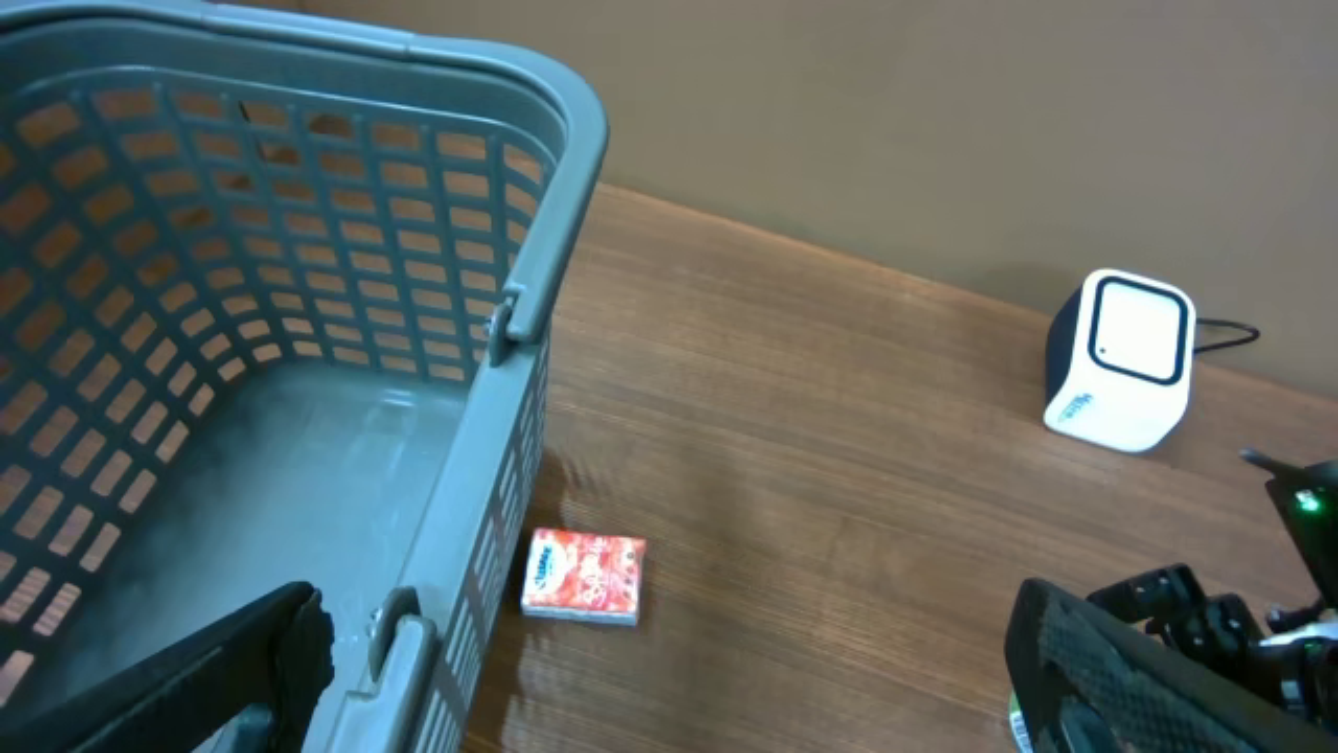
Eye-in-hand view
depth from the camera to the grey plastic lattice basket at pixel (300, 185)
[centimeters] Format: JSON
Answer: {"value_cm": 38.6}
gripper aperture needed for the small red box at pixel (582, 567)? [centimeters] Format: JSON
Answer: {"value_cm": 7.0}
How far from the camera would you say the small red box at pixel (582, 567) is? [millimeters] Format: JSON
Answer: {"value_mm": 429}
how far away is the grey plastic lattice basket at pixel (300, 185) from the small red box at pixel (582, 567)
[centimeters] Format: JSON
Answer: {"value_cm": 28.3}
